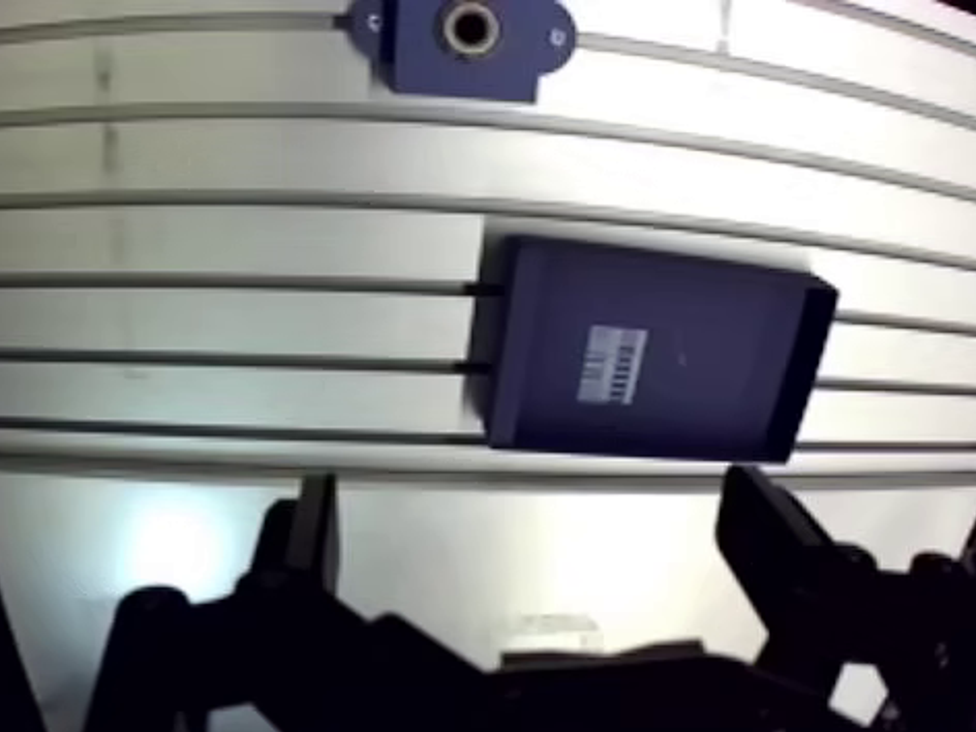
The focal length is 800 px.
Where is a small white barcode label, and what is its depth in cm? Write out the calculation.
Position in the image: (611, 377)
Endpoints: (604, 405), (619, 327)
Apparent span = √((619 - 604)² + (405 - 327)²) = 79 px
Physical span ≈ 5.0 cm
Distance from the camera = focal length · physical span / apparent span = 800 · 5.0 / 79 = 50.6 cm
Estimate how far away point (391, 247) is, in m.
0.445
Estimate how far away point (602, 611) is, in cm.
55.9
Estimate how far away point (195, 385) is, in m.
0.480
